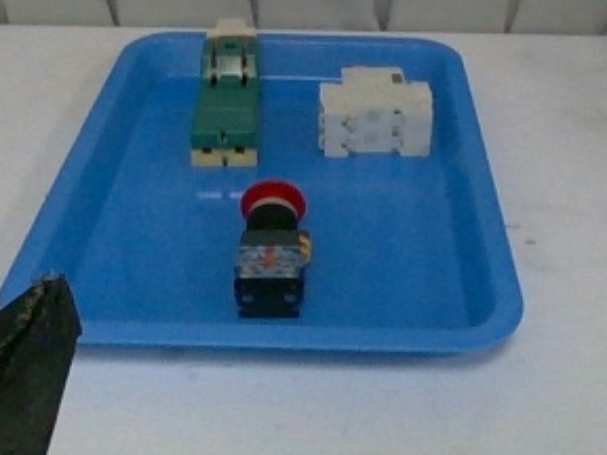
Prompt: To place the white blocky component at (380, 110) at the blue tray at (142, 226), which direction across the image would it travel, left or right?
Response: left

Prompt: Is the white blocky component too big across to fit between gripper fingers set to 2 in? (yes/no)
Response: yes

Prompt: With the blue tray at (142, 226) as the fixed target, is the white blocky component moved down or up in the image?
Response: down

